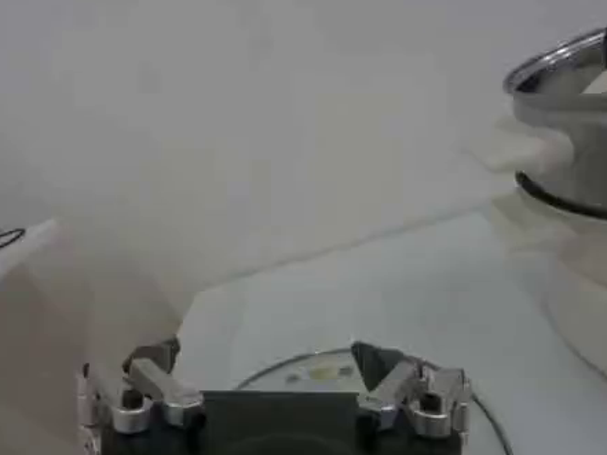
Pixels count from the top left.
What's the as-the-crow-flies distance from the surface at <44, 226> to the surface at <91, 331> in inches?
12 inches
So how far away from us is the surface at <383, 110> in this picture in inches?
25 inches
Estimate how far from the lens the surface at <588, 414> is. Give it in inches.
14 inches
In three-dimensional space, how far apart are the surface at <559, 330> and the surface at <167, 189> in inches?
21 inches
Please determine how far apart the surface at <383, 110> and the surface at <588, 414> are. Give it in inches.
17 inches
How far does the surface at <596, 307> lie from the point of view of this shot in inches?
13 inches
